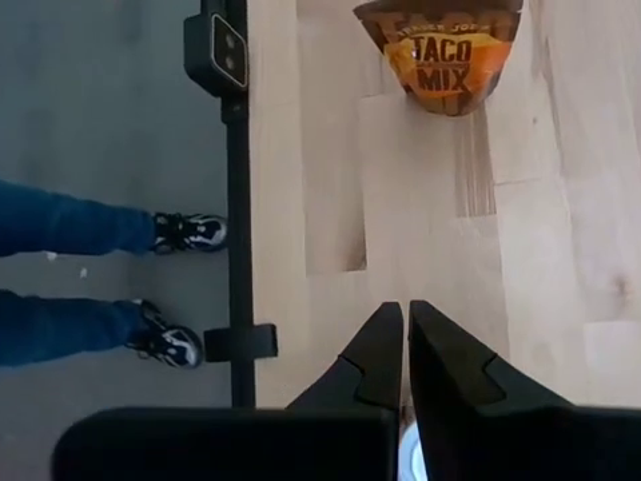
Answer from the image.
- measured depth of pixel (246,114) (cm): 35.7
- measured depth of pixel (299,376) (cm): 31.6
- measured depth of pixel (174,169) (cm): 130.3
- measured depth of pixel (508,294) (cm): 27.9
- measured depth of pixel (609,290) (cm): 26.0
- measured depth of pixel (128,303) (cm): 122.2
